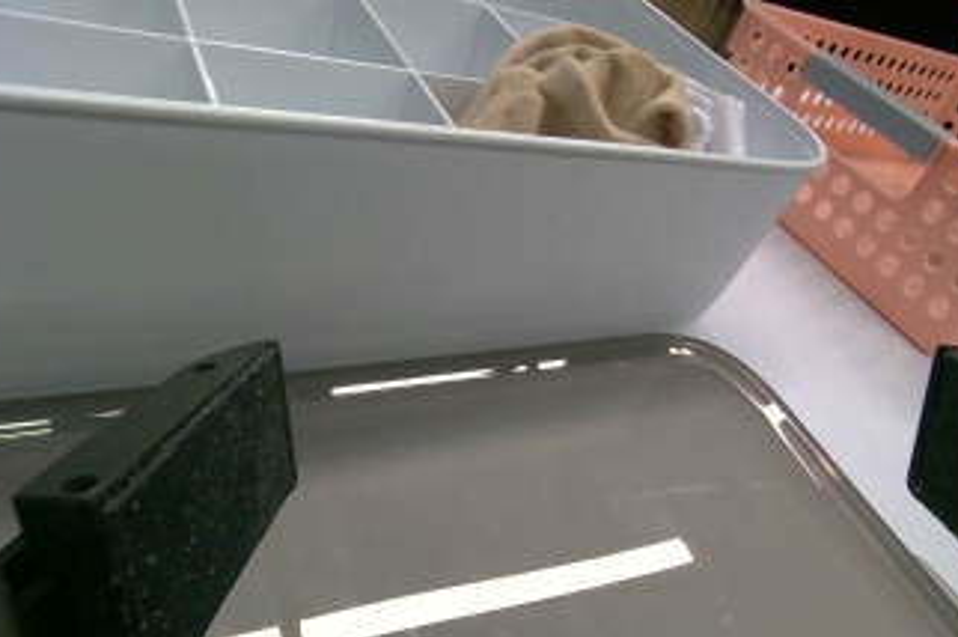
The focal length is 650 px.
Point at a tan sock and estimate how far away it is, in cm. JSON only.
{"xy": [581, 90], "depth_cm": 17.4}
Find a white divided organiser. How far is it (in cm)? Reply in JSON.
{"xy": [275, 224], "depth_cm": 12.7}
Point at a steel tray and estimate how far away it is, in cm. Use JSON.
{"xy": [501, 492], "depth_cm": 16.2}
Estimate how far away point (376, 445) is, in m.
0.158
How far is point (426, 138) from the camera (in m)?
0.127
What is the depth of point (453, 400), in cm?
17.7
